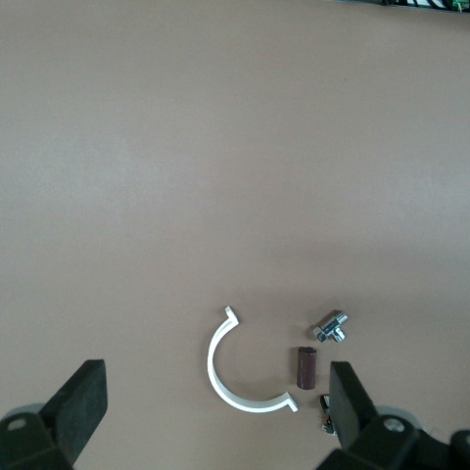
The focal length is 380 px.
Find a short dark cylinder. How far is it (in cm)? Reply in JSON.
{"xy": [307, 354], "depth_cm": 59.7}
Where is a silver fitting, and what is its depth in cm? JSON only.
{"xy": [329, 327], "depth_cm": 60.1}
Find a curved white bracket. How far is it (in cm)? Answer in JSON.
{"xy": [246, 405], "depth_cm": 60.2}
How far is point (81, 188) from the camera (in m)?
0.585
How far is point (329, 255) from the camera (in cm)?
61.1
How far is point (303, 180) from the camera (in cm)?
59.9
